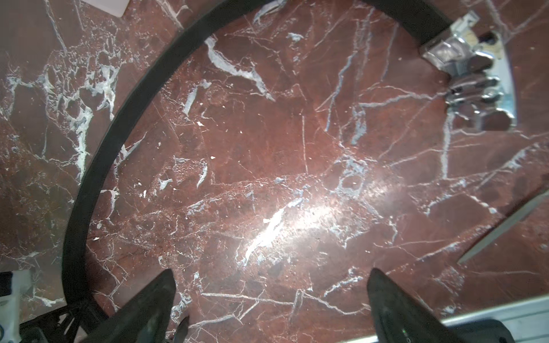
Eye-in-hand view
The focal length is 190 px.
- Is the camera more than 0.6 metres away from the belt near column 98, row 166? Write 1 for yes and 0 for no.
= 0
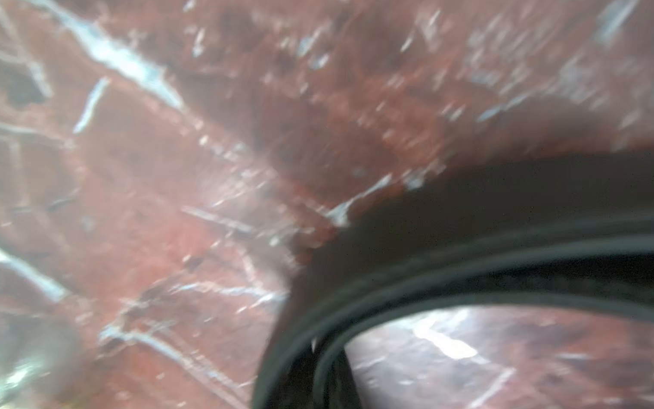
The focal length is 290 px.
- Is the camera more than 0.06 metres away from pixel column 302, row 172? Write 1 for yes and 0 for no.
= 1
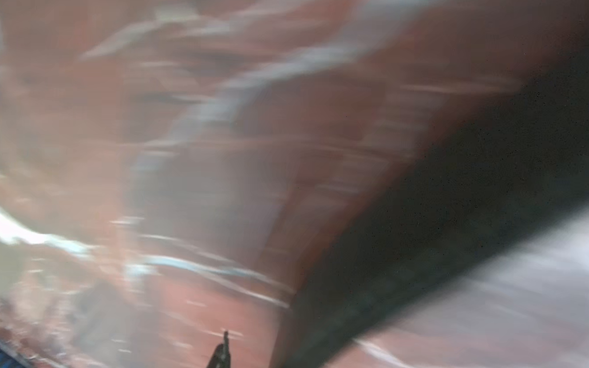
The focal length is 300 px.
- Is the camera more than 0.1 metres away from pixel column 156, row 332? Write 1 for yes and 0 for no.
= 1
